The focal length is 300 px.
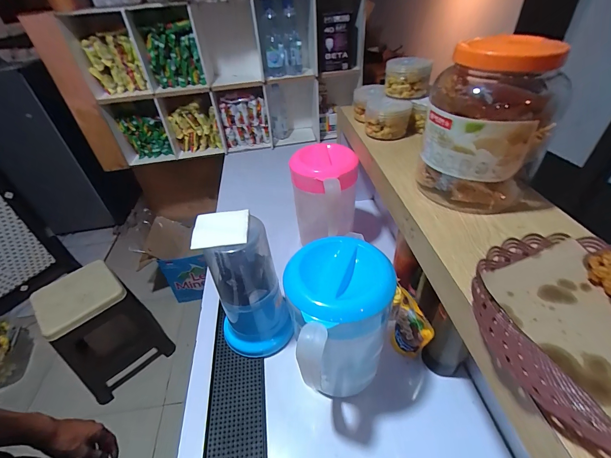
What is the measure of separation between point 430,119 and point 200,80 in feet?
3.181

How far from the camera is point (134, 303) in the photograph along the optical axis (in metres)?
1.475

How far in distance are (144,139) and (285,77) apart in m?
0.619

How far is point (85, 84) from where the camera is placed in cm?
101.7

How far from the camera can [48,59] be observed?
936mm

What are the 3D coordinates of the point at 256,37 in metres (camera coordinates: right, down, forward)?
(-0.154, -0.604, 0.954)

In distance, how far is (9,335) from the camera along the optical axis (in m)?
1.397

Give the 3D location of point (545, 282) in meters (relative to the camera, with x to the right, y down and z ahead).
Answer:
(0.255, 0.057, 0.322)

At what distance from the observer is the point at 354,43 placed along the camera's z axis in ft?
3.984

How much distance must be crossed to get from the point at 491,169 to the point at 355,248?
19.8 cm

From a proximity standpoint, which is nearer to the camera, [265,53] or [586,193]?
[265,53]

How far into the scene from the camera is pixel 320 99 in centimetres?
133.6

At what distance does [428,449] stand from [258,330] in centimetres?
32.8

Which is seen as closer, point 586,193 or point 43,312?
point 43,312

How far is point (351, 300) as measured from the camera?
37.5 cm

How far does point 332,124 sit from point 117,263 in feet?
5.082

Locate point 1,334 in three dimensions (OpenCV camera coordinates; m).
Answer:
(-1.374, 0.477, 1.369)

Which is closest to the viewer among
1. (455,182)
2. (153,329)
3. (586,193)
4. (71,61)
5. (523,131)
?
(523,131)

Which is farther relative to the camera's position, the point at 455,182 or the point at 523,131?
the point at 455,182

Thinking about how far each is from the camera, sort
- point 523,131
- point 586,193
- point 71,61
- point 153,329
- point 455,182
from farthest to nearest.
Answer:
point 586,193, point 153,329, point 71,61, point 455,182, point 523,131

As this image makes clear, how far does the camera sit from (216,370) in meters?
0.572

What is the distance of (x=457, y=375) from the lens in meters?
0.546

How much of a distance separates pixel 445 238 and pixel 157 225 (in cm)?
151.2
